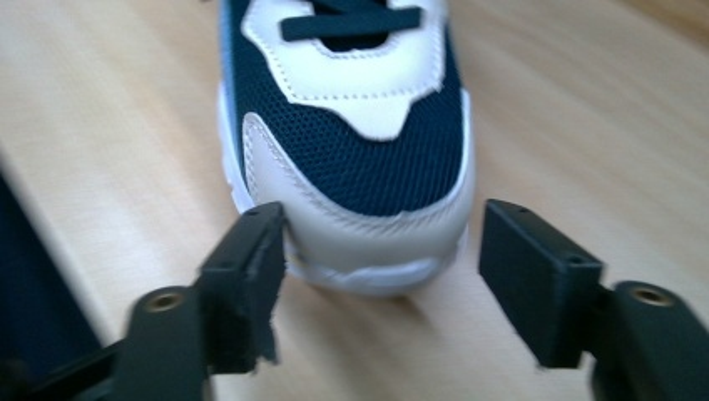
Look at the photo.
Query: hey which is further back, the surface at (x=678, y=24) or the surface at (x=380, y=174)
A: the surface at (x=380, y=174)
B: the surface at (x=678, y=24)
Result: B: the surface at (x=678, y=24)
Query: hey which is further back, the surface at (x=668, y=57) or the surface at (x=288, y=47)
A: the surface at (x=668, y=57)
B: the surface at (x=288, y=47)
Result: A: the surface at (x=668, y=57)
Query: How far into the scene is the surface at (x=435, y=57), counting from the camera?
A: 0.220 metres
B: 0.127 metres
C: 0.382 metres
D: 0.661 metres
Result: B: 0.127 metres
